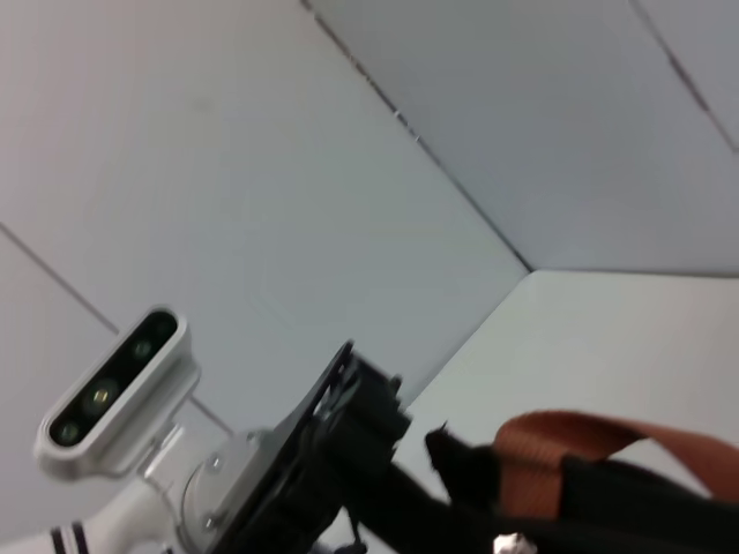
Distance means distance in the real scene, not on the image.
**Question:** Find the distance between the spot at (139,371) and the spot at (512,342).
**Answer:** 55.8cm

**Question:** Find the distance between the spot at (80,162) and the spot at (527,319).
**Answer:** 53.7cm

**Question:** Find the distance between the spot at (510,403) and the spot at (84,316).
**Answer:** 47.8cm

**Question:** Taking 120cm as the threshold, is the spot at (512,342) beyond it from the camera? Reply YES or NO.
**Answer:** NO

**Question:** Is the spot at (510,403) less than 200cm from the camera? Reply YES or NO.
**Answer:** YES

**Question:** depth of the spot at (527,319)
**Answer:** 83.0cm

**Question:** From this vantage point, how far off is the spot at (139,371)?
**Answer:** 32.4cm

**Question:** Looking at this photo, what's the depth of the spot at (176,224)?
**Answer:** 81.4cm

